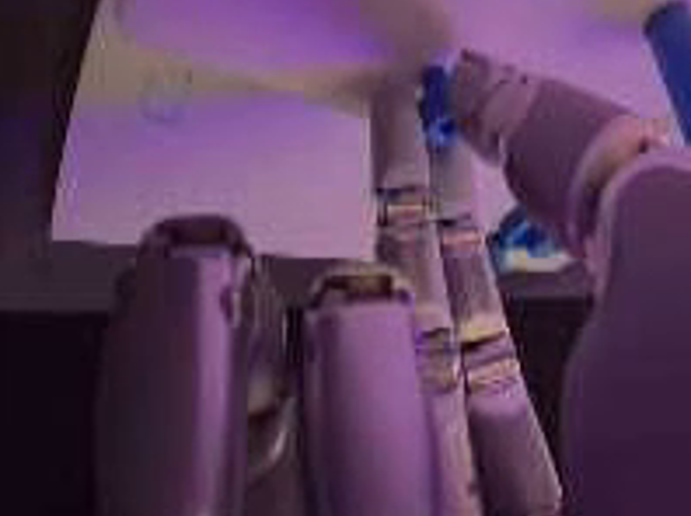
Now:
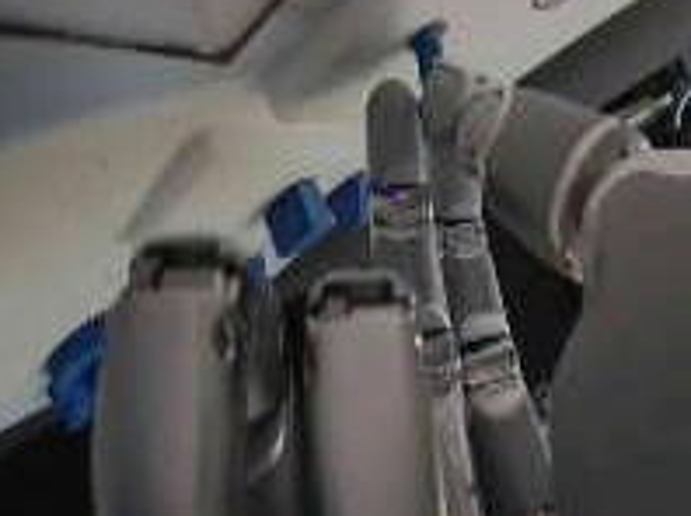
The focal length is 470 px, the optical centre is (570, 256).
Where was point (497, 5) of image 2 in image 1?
out of view
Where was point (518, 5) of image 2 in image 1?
out of view
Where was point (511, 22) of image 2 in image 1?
out of view
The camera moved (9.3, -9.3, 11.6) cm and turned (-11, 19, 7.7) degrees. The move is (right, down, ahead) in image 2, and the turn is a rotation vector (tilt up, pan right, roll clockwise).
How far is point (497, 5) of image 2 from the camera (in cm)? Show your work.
Same point in image 1: out of view, so can't triangulate
Depth ≈ 14.1 cm
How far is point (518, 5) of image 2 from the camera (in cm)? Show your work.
Same point in image 1: out of view, so can't triangulate
Depth ≈ 15.2 cm
